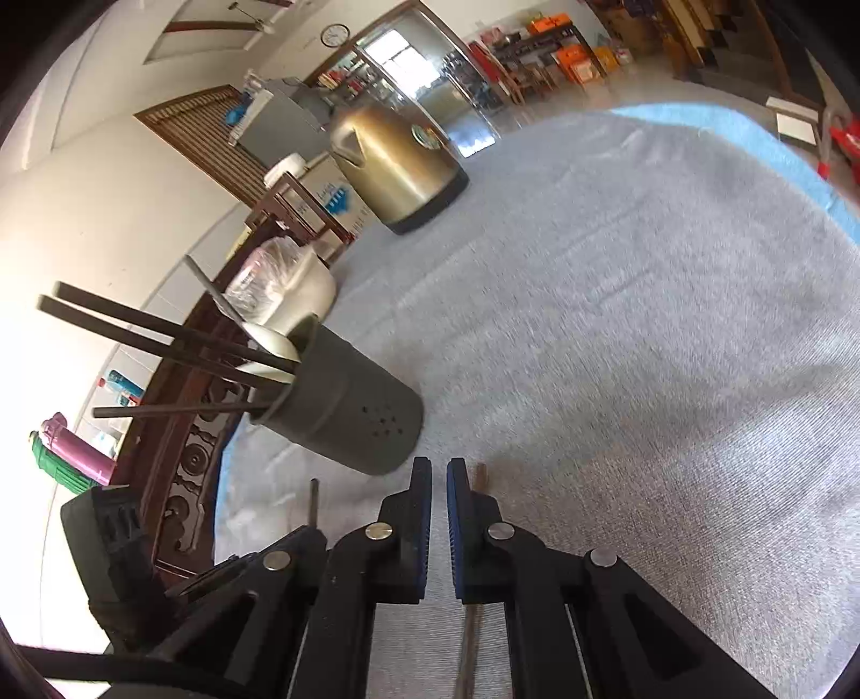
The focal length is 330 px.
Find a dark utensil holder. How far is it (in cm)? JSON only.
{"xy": [344, 408], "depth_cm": 19.0}
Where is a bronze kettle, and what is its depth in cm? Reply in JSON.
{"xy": [398, 166], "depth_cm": 38.2}
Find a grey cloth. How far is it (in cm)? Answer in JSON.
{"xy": [628, 323], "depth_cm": 16.5}
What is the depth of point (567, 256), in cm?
22.5
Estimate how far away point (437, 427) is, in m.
0.22
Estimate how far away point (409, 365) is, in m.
0.28
